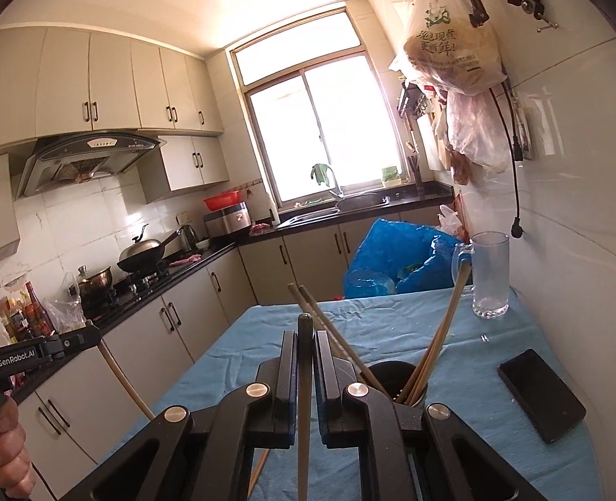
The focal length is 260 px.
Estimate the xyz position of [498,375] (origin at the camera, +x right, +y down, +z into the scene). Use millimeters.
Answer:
(283, 175, 277)

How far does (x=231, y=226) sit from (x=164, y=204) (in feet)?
2.197

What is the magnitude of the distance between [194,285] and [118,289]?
0.533 m

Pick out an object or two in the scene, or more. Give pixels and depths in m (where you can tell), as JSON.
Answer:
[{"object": "black phone", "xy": [541, 395]}, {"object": "blue plastic bag", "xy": [396, 256], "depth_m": 0.851}, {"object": "glass mug", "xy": [490, 273]}, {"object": "holder cup", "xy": [394, 378], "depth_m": 0.260}]

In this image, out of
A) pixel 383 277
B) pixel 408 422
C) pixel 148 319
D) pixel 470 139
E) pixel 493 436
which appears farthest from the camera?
pixel 148 319

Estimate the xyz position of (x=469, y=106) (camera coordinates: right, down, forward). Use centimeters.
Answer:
(43.5, -39.8, 53.2)

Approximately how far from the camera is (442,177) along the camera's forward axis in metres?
1.459

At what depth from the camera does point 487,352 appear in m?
0.330

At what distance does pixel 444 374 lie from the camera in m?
0.327

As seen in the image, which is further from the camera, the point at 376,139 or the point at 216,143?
the point at 216,143

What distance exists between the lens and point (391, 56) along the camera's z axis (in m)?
1.571

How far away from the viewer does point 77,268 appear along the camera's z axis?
3.574 ft

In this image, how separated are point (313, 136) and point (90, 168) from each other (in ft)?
5.530

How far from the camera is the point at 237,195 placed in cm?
212.3

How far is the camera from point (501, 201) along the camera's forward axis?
0.656m

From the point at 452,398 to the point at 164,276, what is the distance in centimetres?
142.0

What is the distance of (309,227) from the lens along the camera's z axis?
1.613 metres

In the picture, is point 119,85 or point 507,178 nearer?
point 507,178
